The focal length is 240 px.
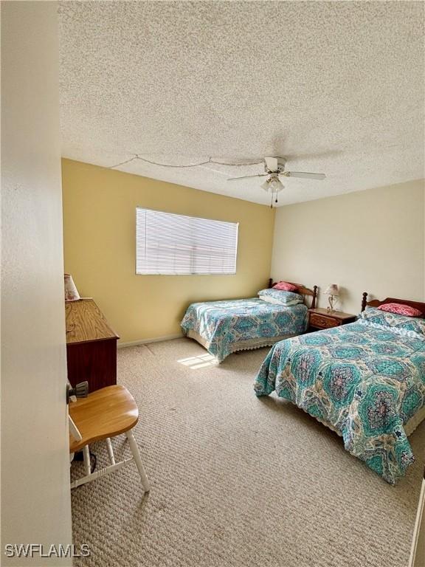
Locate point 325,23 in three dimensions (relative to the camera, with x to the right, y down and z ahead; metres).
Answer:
(0.51, -1.18, 1.09)

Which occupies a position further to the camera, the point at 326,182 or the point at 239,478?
the point at 326,182

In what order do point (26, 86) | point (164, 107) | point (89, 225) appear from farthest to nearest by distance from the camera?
point (89, 225) → point (164, 107) → point (26, 86)

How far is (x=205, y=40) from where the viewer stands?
3.95ft

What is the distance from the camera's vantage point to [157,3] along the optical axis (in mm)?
1044

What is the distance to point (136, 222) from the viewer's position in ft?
11.0

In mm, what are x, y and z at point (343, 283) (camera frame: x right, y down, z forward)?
(2043, 6, 3727)

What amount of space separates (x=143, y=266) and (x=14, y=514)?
3.35 m

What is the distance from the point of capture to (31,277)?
1.34 feet

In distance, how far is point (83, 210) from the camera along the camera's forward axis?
297 cm

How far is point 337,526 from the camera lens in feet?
4.21

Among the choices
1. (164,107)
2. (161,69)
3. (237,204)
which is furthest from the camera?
(237,204)

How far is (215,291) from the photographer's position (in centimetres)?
428

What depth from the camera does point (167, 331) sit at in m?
3.83

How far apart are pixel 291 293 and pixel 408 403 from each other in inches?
97.1

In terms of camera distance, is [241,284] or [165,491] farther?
[241,284]

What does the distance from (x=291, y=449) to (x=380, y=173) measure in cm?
306

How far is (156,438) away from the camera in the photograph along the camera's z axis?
1.83 m

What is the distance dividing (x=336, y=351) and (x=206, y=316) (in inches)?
69.0

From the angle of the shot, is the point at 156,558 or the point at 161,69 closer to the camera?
the point at 156,558

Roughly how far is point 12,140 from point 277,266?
4741mm

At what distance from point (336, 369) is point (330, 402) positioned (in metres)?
0.26

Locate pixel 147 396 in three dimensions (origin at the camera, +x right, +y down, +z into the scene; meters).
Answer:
(-0.64, 1.11, 2.35)
